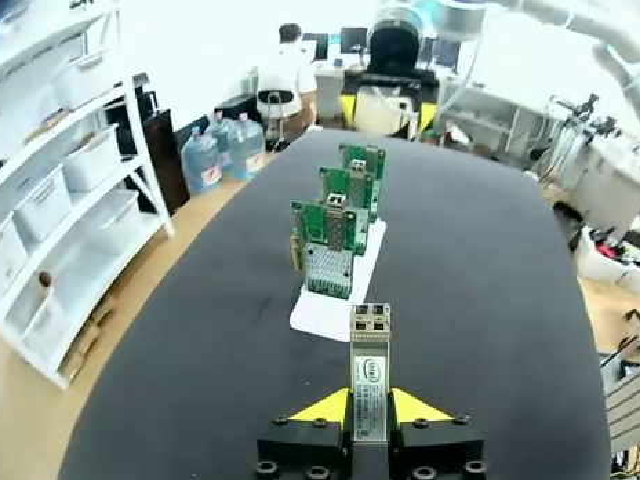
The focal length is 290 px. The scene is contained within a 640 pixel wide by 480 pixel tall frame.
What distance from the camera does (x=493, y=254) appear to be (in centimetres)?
42.7

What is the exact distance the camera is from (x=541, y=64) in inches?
72.58

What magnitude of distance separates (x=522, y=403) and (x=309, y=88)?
2543 millimetres

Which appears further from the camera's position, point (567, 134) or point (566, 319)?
point (567, 134)

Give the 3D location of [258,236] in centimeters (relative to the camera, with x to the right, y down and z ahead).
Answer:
(-10.2, -0.7, 47.5)

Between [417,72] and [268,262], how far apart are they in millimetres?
356

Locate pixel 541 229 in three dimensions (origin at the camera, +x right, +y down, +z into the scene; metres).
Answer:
(0.458, -0.039, 0.481)

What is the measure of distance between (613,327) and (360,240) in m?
1.821

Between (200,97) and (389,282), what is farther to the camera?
(200,97)

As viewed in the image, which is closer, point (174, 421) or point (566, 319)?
point (174, 421)

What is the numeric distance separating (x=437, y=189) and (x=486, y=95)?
2494 millimetres

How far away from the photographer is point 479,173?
655 mm

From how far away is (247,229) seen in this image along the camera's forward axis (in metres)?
0.490

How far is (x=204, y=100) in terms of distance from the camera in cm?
224.4

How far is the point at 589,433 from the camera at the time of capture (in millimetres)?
175

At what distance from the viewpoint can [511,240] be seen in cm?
45.2

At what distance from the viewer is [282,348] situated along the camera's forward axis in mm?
319

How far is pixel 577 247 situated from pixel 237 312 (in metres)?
2.097

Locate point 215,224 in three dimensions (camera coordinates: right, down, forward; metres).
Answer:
(-0.190, -0.033, 0.507)

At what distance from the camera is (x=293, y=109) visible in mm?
2321

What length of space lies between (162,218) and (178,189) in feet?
1.156

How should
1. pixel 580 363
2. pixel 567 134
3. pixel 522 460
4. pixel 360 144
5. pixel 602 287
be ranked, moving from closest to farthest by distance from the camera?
pixel 522 460 < pixel 580 363 < pixel 360 144 < pixel 602 287 < pixel 567 134

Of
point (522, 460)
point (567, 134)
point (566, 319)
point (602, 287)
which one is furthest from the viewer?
point (567, 134)
